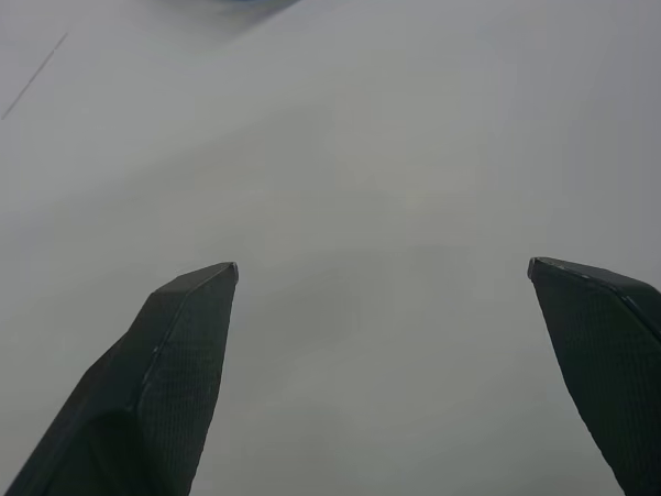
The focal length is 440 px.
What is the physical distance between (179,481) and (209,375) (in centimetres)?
1.9

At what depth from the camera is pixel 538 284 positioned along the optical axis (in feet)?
0.316

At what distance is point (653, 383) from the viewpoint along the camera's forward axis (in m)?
0.062

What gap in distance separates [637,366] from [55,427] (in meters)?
0.084

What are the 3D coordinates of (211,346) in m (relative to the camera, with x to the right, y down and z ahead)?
(-0.022, 0.019, 0.082)

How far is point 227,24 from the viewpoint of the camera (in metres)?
0.243

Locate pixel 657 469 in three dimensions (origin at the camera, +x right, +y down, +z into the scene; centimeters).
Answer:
(4.7, 3.2, 6.2)

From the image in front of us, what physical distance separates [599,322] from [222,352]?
0.072m

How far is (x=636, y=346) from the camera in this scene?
0.066 metres

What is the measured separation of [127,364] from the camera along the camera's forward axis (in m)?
0.061

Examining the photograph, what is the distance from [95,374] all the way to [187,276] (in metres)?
0.033

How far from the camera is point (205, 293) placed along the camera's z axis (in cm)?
8.2

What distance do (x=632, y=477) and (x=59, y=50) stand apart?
32.7 cm

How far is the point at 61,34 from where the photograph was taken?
26.6 cm

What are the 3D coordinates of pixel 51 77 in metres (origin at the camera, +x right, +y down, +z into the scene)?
(-0.165, -0.101, 0.254)

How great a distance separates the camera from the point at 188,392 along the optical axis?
7.1cm

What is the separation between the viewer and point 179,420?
67 millimetres
